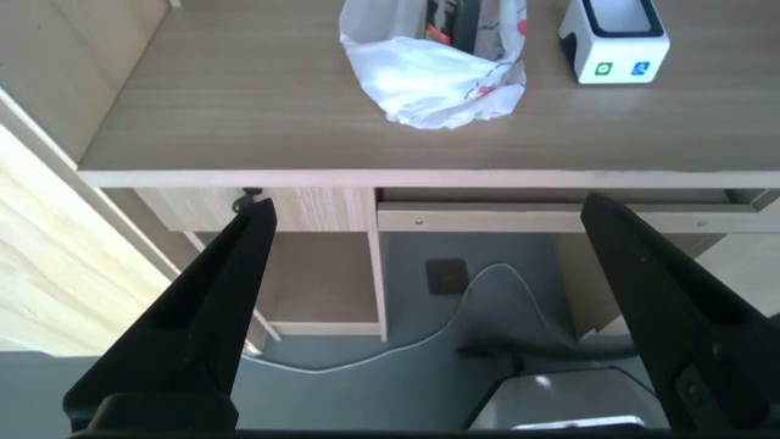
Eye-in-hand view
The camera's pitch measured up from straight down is 35 degrees.
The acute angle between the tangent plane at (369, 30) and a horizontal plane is 16 degrees.
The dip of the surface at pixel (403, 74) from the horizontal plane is 66 degrees.
